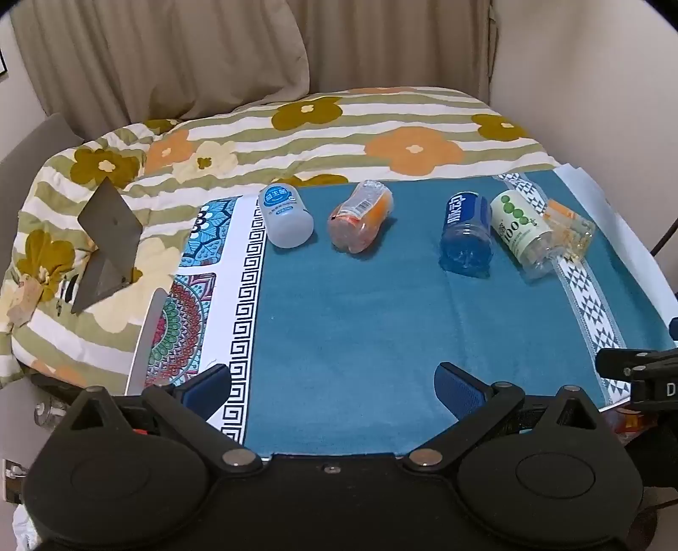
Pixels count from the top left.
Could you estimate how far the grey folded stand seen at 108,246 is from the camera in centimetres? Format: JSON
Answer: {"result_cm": 61.7}
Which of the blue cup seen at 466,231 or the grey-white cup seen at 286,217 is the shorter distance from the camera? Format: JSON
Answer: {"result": "blue cup"}
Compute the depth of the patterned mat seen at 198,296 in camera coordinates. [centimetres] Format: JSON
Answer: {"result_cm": 38.8}
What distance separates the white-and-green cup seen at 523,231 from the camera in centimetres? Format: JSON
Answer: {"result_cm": 32.9}
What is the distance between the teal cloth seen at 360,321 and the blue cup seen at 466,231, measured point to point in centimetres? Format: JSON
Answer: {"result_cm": 15.3}
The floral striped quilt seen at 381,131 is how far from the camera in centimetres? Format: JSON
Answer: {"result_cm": 90.4}
